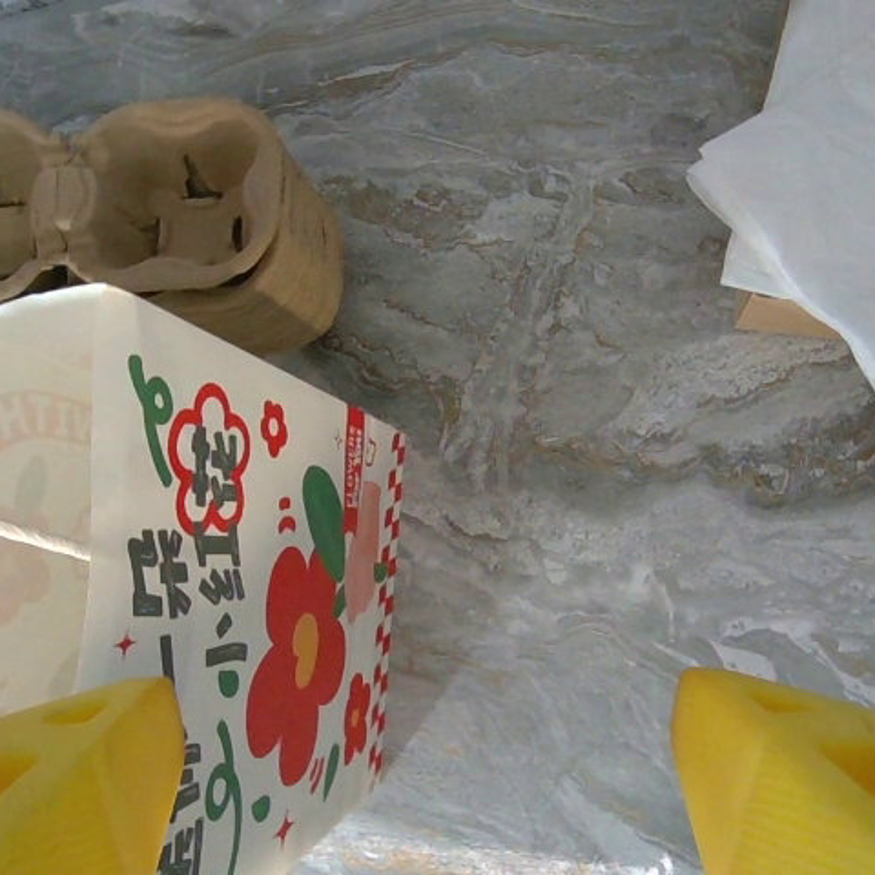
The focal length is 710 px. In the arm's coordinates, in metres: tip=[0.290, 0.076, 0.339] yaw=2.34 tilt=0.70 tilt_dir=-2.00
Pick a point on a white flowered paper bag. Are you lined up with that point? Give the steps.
White flowered paper bag: pixel (108, 529)
Where the gripper would land if it went straight down: (597, 613)
Gap right in the picture ≈ -0.107 m
Gap up in the picture ≈ 0.032 m
Picture right, in the arm's axes = (cos(yaw), sin(yaw)) = (cos(2.34), sin(2.34)) = (-0.696, 0.718)
Picture up, in the arm's axes = (-sin(yaw), cos(yaw)) = (-0.718, -0.696)
Move = gap right · picture right + gap up · picture up = -0.107 · (-0.696, 0.718) + 0.032 · (-0.718, -0.696) = (0.051, -0.099) m
Target = tip + move = (0.290, 0.076) + (0.051, -0.099) = (0.341, -0.023) m
Distance to move = √(0.051² + (-0.099)²) = 0.111 m
Lined up (within 0.02 m)? 0.111 ≥ 0.02, so no
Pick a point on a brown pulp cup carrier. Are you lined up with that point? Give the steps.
Brown pulp cup carrier: pixel (108, 210)
Where the gripper would land if it went straight down: (597, 613)
Gap right in the picture ≈ -0.219 m
Gap up in the picture ≈ 0.206 m
Picture right, in the arm's axes = (cos(yaw), sin(yaw)) = (cos(2.34), sin(2.34)) = (-0.696, 0.718)
Picture up, in the arm's axes = (-sin(yaw), cos(yaw)) = (-0.718, -0.696)
Move = gap right · picture right + gap up · picture up = -0.219 · (-0.696, 0.718) + 0.206 · (-0.718, -0.696) = (0.005, -0.301) m
Target = tip + move = (0.290, 0.076) + (0.005, -0.301) = (0.295, -0.225) m
Distance to move = √(0.005² + (-0.301)²) = 0.301 m
Lined up (within 0.02 m)? 0.301 ≥ 0.02, so no
